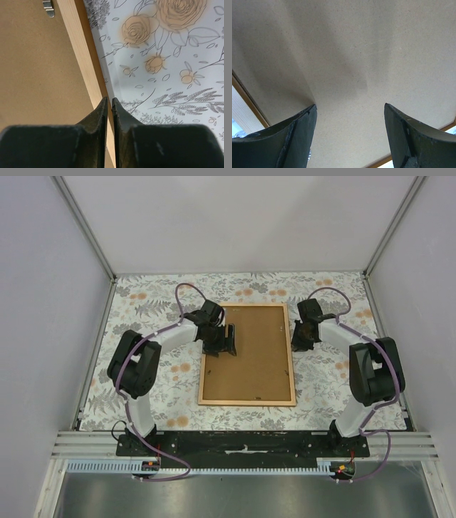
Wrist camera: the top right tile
- Must the end effector translate rightward to align with the board located at (x=361, y=55)?
- yes
- How far forward along the gripper's pointing direction does the board located at (x=361, y=55) sit relative to the gripper's fingertips? Tell me briefly.
- Roughly 44 millimetres ahead of the tips.
- how far left-right is the rail located at (x=245, y=98) relative to the hand
Tell me briefly.
- Approximately 91 millimetres left.
- How far from the camera would you say the rail located at (x=245, y=98) is? Tell me briefly.
- I'd say 126 millimetres.
